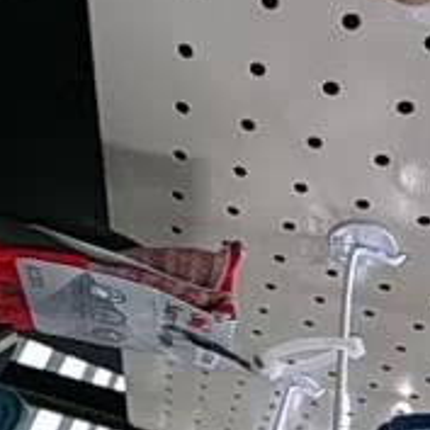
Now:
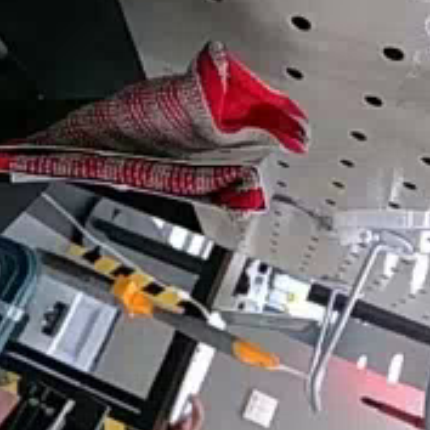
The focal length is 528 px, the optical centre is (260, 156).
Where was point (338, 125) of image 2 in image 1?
[257, 279]
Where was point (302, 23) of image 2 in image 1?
[233, 210]
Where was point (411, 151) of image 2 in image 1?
[306, 294]
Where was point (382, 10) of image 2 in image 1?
[281, 202]
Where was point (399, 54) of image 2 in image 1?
[292, 226]
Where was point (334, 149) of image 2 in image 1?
[253, 300]
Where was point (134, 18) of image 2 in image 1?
[116, 212]
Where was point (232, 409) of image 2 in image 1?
out of view
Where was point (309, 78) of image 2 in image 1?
hidden
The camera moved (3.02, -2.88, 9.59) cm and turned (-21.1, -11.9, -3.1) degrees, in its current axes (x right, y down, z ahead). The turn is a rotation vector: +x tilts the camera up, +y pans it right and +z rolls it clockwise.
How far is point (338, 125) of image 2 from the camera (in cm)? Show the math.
Same point in image 1: (257, 279)
Lens distortion: small
Corrected for the turn = (257, 279) rotated by (21.1, 11.9, 3.1) degrees = (367, 84)
Parallax in y = 84 - 125 = -41 px
Pixels from centre = 84 - 156 = -72 px
Depth = (focal length · move down - pixels from centre · move ahead) / parallax = (528 · (-2.88) - (-72) · 9.59) / (-41) = (-1520.64 - (-690.48)) / (-41) = -830.16 / (-41) = 20.2 cm
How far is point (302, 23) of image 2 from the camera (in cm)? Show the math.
Same point in image 1: (233, 210)
Lens distortion: small
Corrected for the turn = (233, 210) rotated by (21.1, 11.9, 3.1) degrees = (348, 12)
Parallax in x = 348 - 302 = 46 px
Pixels from centre = 348 - 260 = 88 px
Depth = (focal length · move right - pixels from centre · move ahead) / parallax = (528 · 3.02 - 88 · 9.59) / 46 = (1594.56 - 843.92) / 46 = 750.64 / 46 = 16.3 cm
